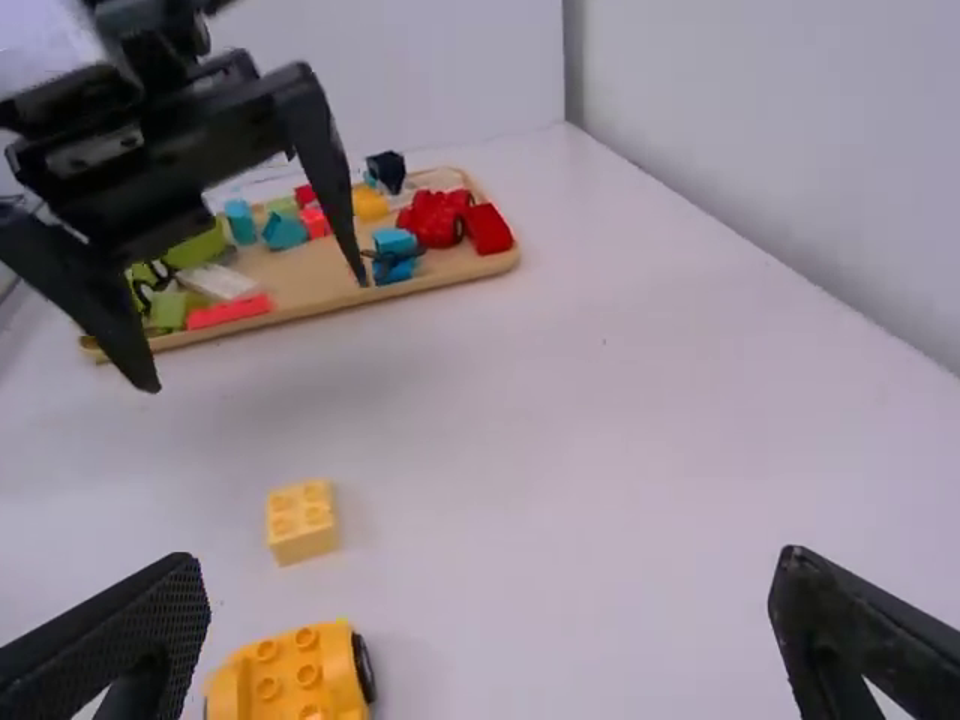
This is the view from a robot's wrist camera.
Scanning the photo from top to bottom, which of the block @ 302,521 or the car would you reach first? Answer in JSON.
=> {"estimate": "the block"}
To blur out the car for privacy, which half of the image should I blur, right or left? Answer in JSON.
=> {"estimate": "left"}
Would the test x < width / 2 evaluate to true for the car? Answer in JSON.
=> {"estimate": "yes"}
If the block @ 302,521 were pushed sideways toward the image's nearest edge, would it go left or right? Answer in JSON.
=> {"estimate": "left"}
